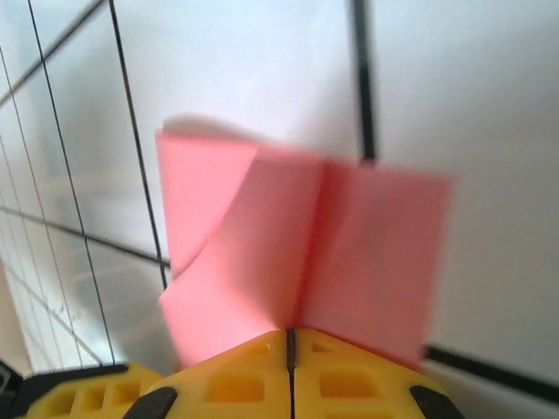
1. What's the depth of the paper at (x=265, y=231) in this frame?
3.6 inches.
2. What's the depth of point (x=398, y=278) in this frame?
2.7 inches.
3. What's the depth of point (x=291, y=50) in this frame?
3.0 inches.
4. What's the depth of point (x=369, y=291) in this frame?
2.9 inches.
